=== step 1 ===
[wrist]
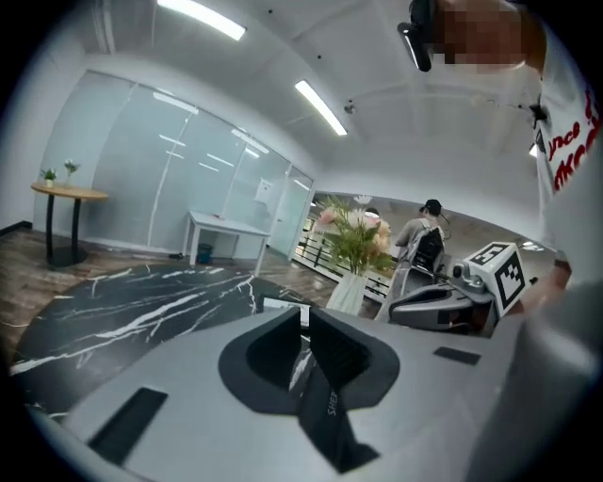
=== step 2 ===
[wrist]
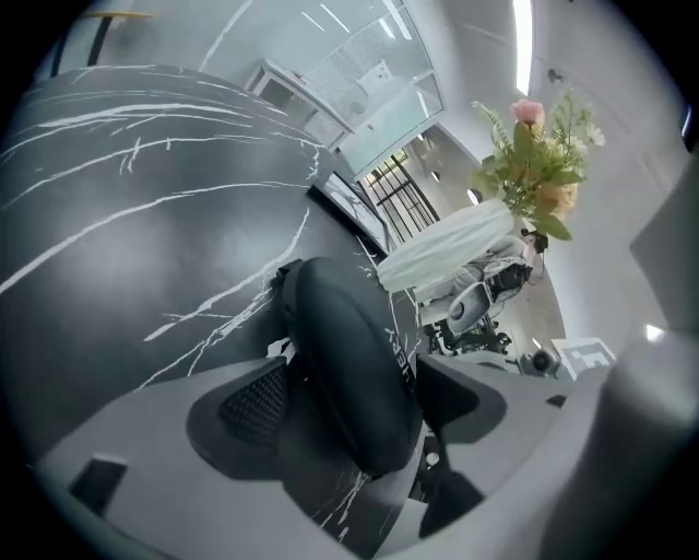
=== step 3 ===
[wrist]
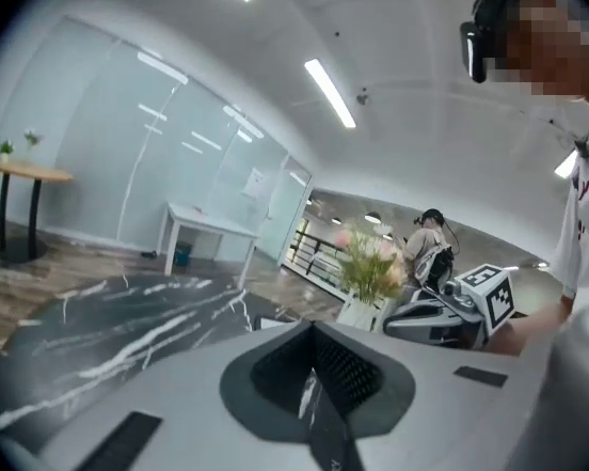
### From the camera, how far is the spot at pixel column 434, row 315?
About 0.17 m

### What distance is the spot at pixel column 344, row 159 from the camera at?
About 3.48 m

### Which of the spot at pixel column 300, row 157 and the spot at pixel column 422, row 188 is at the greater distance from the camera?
The spot at pixel column 300, row 157

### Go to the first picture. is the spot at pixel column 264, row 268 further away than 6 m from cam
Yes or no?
No

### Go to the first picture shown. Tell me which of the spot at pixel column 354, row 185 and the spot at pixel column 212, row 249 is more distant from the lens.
The spot at pixel column 354, row 185

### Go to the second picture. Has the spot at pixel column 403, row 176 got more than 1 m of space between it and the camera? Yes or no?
Yes

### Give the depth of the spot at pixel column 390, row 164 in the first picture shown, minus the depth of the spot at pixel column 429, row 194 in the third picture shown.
0.36 m

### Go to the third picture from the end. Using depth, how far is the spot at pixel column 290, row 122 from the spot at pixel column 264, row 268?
About 3.23 m

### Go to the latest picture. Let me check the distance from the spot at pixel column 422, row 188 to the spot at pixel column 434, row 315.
About 3.21 m

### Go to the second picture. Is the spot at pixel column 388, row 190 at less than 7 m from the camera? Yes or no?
Yes

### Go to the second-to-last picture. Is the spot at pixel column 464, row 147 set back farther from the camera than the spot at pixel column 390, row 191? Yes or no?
No

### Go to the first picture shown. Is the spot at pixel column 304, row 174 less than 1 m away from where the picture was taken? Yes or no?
No

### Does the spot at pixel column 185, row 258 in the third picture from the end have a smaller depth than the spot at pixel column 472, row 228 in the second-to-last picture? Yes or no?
No

